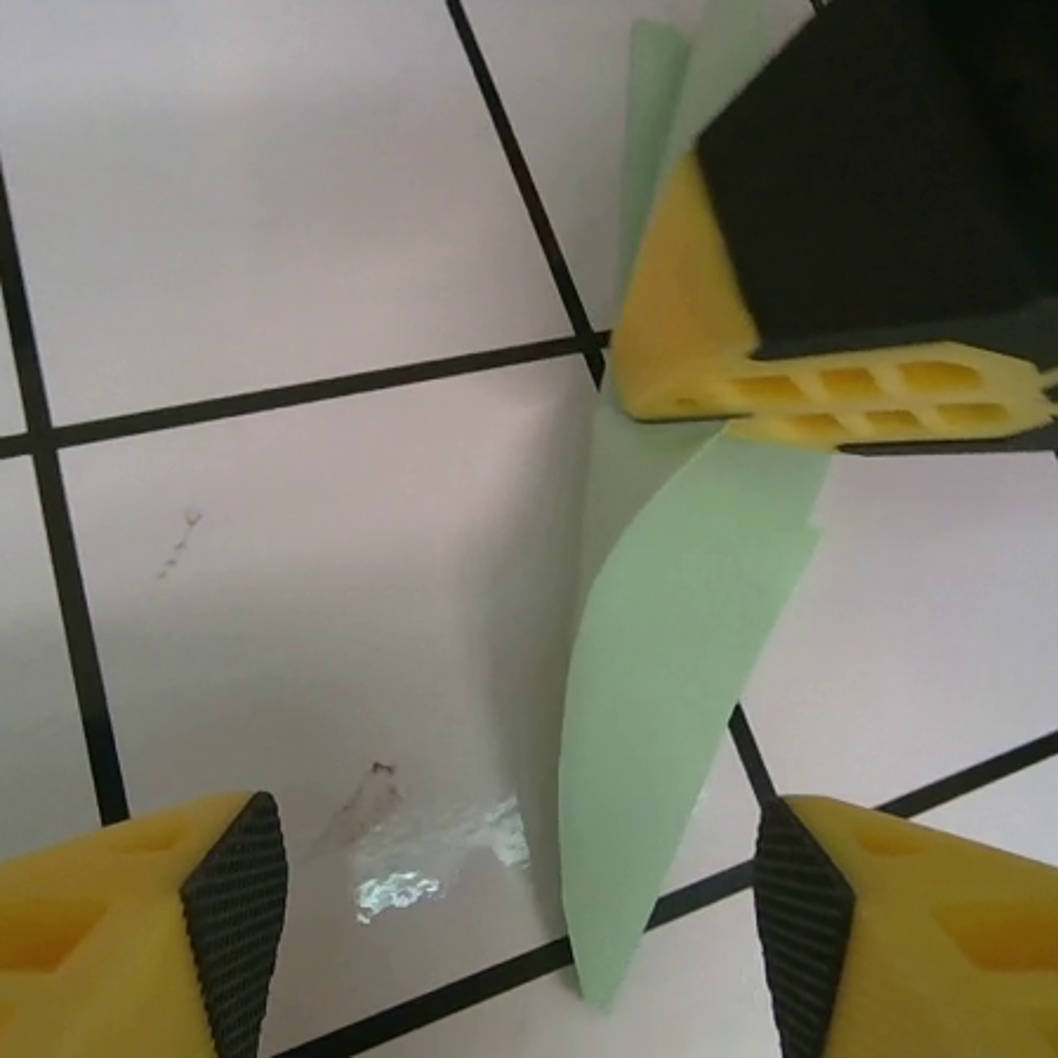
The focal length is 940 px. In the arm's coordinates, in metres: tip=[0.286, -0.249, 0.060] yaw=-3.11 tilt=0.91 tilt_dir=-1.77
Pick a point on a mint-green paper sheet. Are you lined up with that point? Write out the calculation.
Mint-green paper sheet: pixel (696, 550)
Spot straight below the gripper: (418, 858)
Gap right in the image ≈ 0.049 m
Gap up in the image ≈ 0.053 m
Image right, in the arm's axes = (cos(yaw), sin(yaw)) = (cos(-3.11), sin(-3.11)) = (-1.000, -0.032)
Image up, in the arm's axes = (-sin(yaw), cos(yaw)) = (0.032, -1.000)
Move = gap right × image right + gap up × image up = 0.049 × (-1.000, -0.032) + 0.053 × (0.032, -1.000) = (-0.047, -0.055) m
Goal = tip + move = (0.286, -0.249) + (-0.047, -0.055) = (0.239, -0.304) m
Length of the move = √((-0.047)² + (-0.055)²) = 0.072 m
Lined up (within 0.02 m)? 0.072 ≥ 0.02, so no
